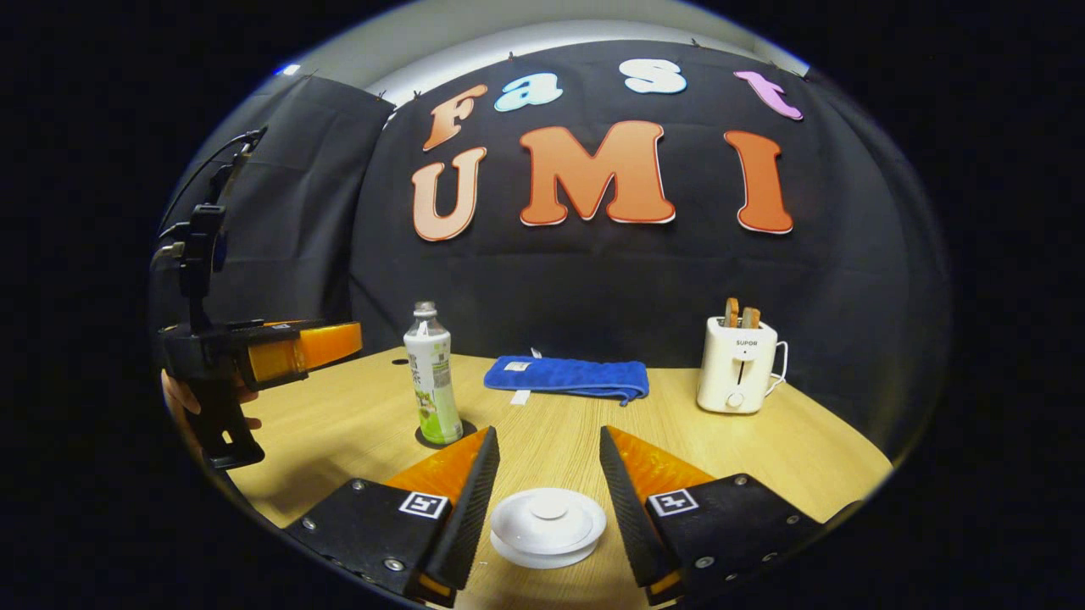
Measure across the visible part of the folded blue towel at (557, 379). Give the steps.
Physical size ≈ 33.4 cm
Edge pixels: (485, 375), (648, 384)
Apparent size = √((648 - 485)² + (384 - 375)²) = 163 px
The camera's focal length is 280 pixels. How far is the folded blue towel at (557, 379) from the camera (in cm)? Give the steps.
Depth = focal length × physical size / apparent size = 280 × 33.4 / 163 = 57.4 cm
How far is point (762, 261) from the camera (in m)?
0.45
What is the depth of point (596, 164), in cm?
51.8
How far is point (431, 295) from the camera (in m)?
0.78
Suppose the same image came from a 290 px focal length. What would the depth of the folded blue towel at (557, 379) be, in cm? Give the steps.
Depth = focal length × physical size / apparent size = 290 × 33.4 / 163 = 59.4 cm
